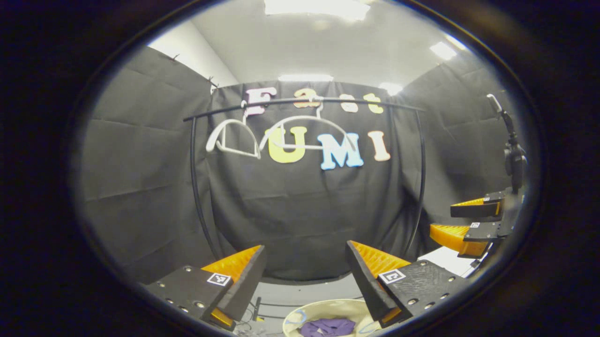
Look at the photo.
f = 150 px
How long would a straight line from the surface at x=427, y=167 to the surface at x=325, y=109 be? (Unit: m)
1.027 m
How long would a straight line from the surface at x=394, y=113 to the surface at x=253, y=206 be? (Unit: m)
1.464 m
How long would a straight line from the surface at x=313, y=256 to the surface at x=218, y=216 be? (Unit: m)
0.806 m
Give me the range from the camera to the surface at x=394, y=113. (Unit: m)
1.055 m
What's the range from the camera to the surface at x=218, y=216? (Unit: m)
0.995 m
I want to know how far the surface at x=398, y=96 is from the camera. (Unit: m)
1.074 m
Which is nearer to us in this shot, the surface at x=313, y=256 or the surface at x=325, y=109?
the surface at x=313, y=256
